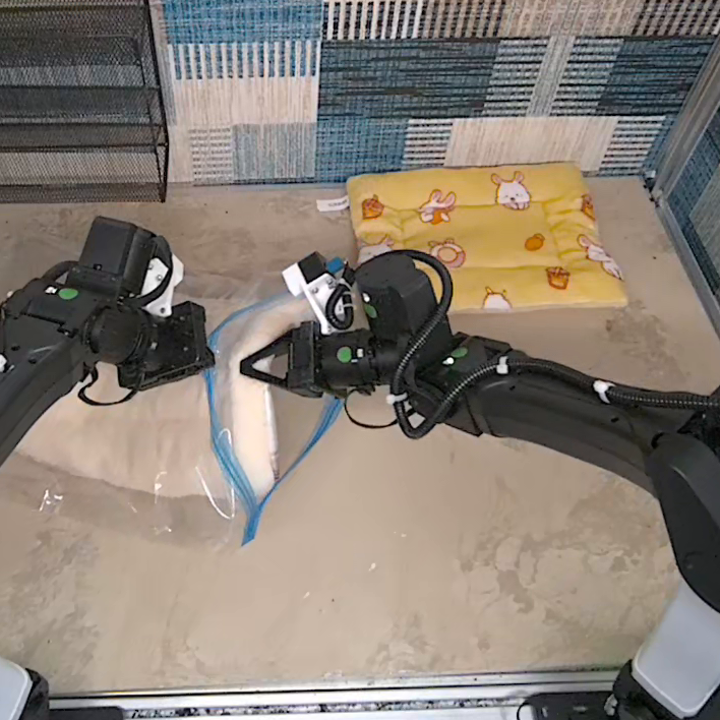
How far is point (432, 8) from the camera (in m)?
1.033
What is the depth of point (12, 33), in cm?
104.3
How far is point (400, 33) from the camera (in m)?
1.062
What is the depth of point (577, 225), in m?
1.137
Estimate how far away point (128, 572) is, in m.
0.863
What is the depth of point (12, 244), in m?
1.177
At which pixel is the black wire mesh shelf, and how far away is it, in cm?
(11, 88), 110.8 cm
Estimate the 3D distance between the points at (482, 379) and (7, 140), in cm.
83.6
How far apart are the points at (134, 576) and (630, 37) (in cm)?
95.2
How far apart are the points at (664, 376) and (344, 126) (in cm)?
56.6
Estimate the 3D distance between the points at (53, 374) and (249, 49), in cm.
65.1
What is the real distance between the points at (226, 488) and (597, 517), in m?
0.442
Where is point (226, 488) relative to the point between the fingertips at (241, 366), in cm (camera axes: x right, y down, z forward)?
-1.5, 12.2, -3.2
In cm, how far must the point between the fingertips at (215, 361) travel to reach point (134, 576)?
25.6
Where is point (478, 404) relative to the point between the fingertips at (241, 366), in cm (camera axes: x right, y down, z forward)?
20.3, 0.6, -18.8
